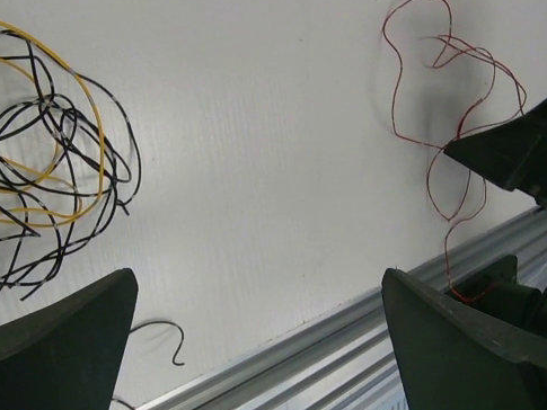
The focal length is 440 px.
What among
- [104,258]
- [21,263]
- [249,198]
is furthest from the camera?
[249,198]

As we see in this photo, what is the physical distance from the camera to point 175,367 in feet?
0.976

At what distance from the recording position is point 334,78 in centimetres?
36.8

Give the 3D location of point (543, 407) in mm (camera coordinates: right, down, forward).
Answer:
(39, 29, 63)

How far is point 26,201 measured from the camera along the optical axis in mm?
229

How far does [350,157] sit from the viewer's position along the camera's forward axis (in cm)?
39.0

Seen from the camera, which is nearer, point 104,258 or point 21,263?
point 21,263

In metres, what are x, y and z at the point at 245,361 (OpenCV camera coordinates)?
(-0.024, 0.122, 0.337)

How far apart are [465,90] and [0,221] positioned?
473mm

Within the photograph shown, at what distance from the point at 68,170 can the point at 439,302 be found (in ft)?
0.690

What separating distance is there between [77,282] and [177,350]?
0.086 m

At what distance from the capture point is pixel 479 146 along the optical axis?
421 millimetres

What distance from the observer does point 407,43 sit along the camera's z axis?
42.6cm

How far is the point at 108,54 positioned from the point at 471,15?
41.4 cm

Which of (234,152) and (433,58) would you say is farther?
(433,58)

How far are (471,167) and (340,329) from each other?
200mm

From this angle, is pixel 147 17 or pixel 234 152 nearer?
pixel 147 17

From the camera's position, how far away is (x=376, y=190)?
0.419 m

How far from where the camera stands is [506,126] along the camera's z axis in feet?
1.323

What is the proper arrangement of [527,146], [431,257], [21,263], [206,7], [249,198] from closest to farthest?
[21,263], [206,7], [249,198], [527,146], [431,257]

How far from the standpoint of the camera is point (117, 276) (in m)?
0.130

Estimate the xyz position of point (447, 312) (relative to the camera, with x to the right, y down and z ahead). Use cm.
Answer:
(3.9, 2.4, 9.9)

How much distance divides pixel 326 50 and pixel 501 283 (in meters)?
0.386
